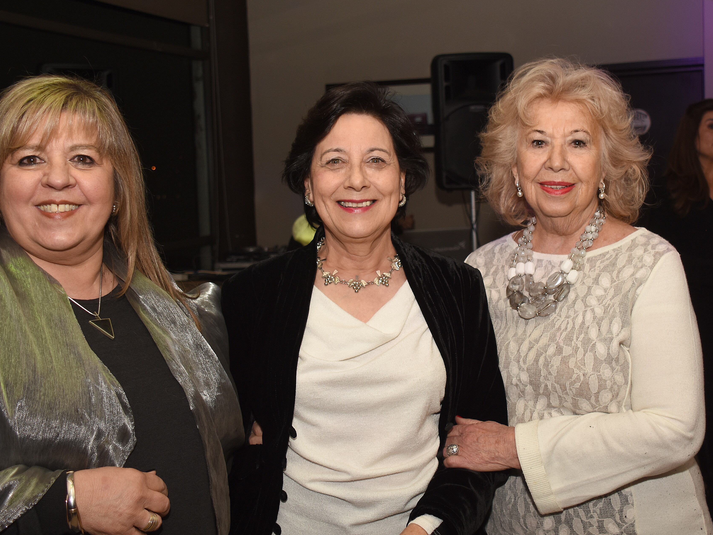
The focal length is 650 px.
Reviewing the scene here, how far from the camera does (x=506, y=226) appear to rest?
17.4 feet

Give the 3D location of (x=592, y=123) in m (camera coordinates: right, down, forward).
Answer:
(0.62, -0.38, 1.70)

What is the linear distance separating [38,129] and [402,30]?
556cm

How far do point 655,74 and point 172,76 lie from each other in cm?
442

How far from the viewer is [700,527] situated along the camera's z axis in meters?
1.56

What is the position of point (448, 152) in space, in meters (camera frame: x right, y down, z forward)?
(0.56, -0.70, 3.98)

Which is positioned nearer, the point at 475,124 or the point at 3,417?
the point at 3,417

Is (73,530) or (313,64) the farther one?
(313,64)

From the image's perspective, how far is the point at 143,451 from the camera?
1.39 metres

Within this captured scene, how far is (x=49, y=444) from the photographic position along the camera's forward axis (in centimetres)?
128

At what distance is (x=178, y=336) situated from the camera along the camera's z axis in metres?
1.56

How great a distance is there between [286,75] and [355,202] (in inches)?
216

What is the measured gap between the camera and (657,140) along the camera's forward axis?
233 inches

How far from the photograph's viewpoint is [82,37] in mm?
4957

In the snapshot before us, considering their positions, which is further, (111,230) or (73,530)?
(111,230)

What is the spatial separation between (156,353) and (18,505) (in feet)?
1.41

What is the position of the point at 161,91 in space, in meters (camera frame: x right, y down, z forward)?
(-1.78, -1.60, 5.92)

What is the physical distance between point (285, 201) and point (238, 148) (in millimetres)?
735

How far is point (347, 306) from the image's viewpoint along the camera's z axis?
171 centimetres

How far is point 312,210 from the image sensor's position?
6.17ft

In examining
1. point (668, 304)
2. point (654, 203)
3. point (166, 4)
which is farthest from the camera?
point (166, 4)

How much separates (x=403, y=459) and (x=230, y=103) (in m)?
5.59

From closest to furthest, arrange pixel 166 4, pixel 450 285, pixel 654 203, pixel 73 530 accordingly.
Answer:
pixel 73 530 < pixel 450 285 < pixel 654 203 < pixel 166 4
